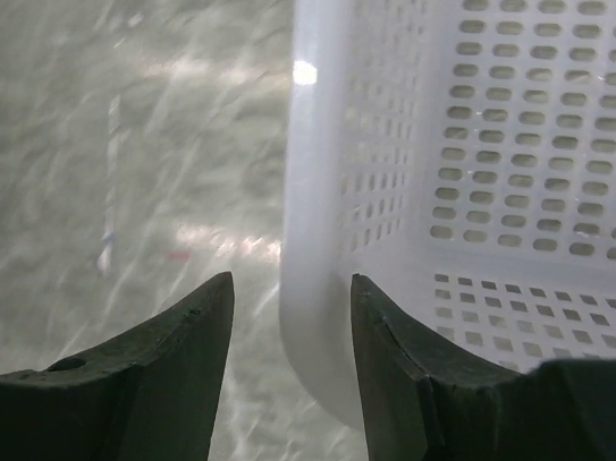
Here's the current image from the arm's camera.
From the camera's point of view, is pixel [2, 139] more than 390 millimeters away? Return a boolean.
False
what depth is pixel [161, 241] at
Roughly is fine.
Roughly 257 millimeters.
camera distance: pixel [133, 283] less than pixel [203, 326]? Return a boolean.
False
